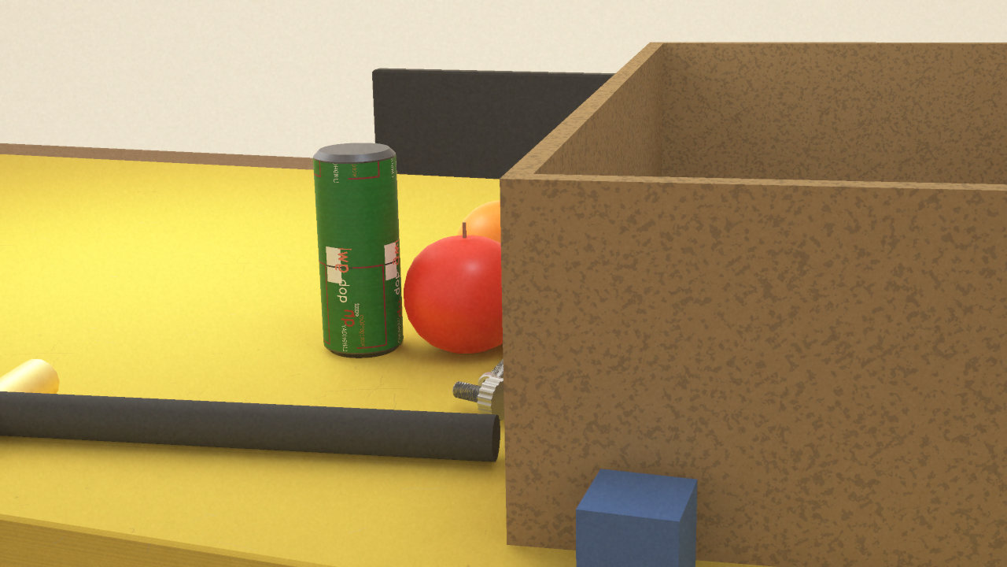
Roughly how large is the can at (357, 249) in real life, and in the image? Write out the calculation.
Real span ≈ 13.8 cm
Endpoints: (354, 142), (362, 357)
Apparent span = √((362 - 354)² + (357 - 142)²) = 215 px
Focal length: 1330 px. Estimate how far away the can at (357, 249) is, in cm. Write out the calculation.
Distance = focal length · real span / apparent span = 1330 · 13.8 / 215 = 85.4 cm
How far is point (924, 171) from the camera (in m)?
1.098
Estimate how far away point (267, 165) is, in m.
5.728
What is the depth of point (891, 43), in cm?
107.8
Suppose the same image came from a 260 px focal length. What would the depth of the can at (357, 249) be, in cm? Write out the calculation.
Distance = focal length · real span / apparent span = 260 · 13.8 / 215 = 16.7 cm
